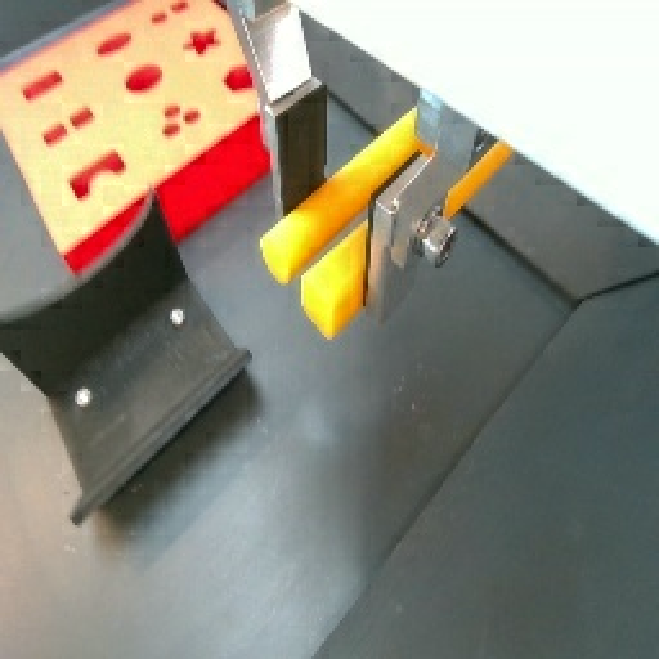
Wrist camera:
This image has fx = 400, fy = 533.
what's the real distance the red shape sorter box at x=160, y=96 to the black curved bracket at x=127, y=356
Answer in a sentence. The 3D distance between the red shape sorter box at x=160, y=96 and the black curved bracket at x=127, y=356 comes to 7.3 inches.
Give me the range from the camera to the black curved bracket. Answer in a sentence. The distance from the camera to the black curved bracket is 11.6 inches.
